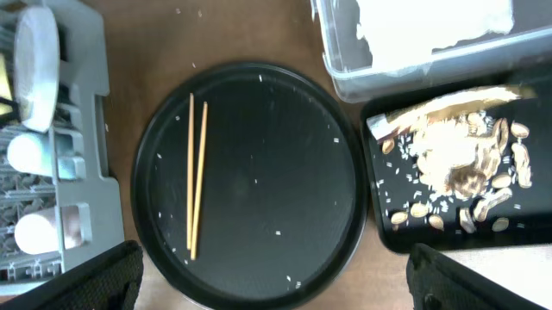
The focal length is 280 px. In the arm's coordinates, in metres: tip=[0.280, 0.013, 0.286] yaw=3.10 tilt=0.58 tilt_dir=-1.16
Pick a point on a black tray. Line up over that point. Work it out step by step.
Black tray: pixel (530, 228)
Spot straight below the gripper: (334, 198)
Offset right in the picture ≈ 0.216 m
Offset up in the picture ≈ -0.027 m
Picture right, in the arm's axes = (cos(yaw), sin(yaw)) = (cos(3.10), sin(3.10)) = (-0.999, 0.042)
Picture up, in the arm's axes = (-sin(yaw), cos(yaw)) = (-0.042, -0.999)
Move = offset right × picture right + offset up × picture up = 0.216 × (-0.999, 0.042) + (-0.027) × (-0.042, -0.999) = (-0.215, 0.036) m
Goal = tip + move = (0.280, 0.013) + (-0.215, 0.036) = (0.065, 0.049) m
Length of the move = √((-0.215)² + 0.036²) = 0.218 m
Lined up before the move (within 0.02 m)? 0.218 ≥ 0.02, so no
